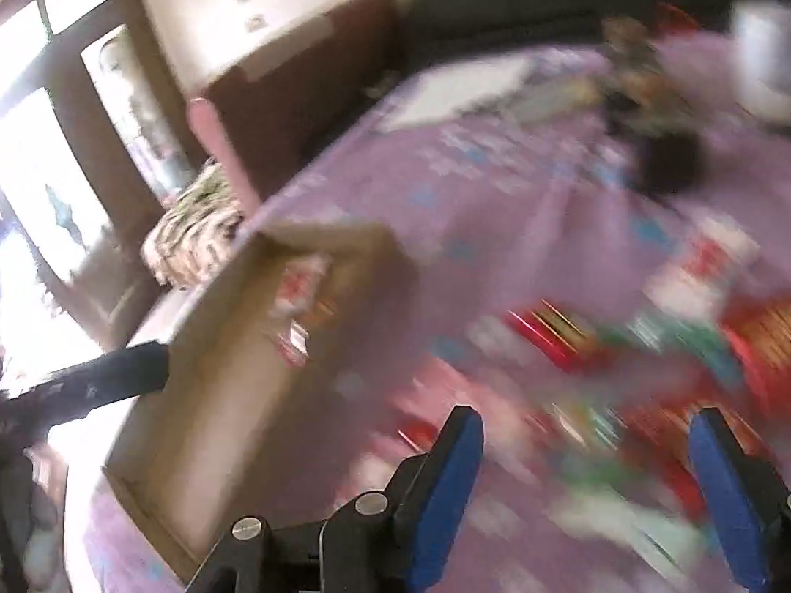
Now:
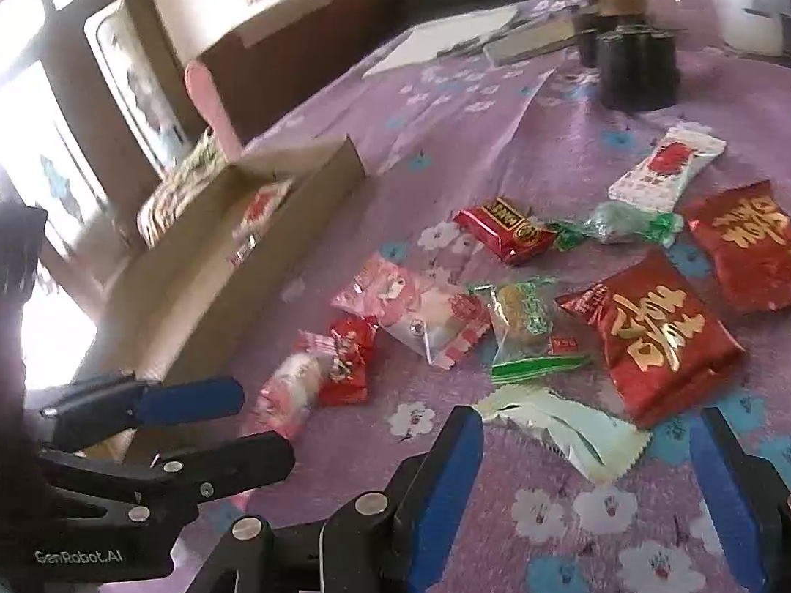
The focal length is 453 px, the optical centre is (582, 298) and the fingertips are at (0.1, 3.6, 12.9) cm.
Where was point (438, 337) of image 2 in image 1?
[511, 447]
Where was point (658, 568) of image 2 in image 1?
out of view
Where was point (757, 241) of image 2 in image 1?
[783, 349]
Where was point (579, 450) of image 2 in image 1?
[648, 548]
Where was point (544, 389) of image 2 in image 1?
[613, 496]
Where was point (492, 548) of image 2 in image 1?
out of view
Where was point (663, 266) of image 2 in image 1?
[704, 377]
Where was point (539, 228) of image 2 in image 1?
[591, 337]
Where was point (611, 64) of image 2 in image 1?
[642, 156]
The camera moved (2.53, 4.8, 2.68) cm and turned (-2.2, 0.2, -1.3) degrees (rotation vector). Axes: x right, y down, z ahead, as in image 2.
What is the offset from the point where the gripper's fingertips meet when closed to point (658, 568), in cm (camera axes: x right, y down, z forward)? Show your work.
In image 1: out of view, so can't triangulate
Depth ~ 12.4 cm
Right of the camera ~ 2.4 cm
Down from the camera ~ 8.6 cm
Offset = (right, down, depth) - fingertips = (2.4, 8.6, 12.4) - (0.1, 3.6, 12.9) = (2.3, 5.0, -0.5) cm
Between the fingers? no
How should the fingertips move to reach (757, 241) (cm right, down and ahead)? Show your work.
In image 1: (783, 349)
Lens distortion: too large to triangulate
Depth ~ 18.5 cm
Right of the camera ~ 7.6 cm
Down from the camera ~ -2.5 cm
Offset = (right, down, depth) - fingertips = (7.6, -2.5, 18.5) - (0.1, 3.6, 12.9) = (7.5, -6.1, 5.6) cm
Between the fingers? no
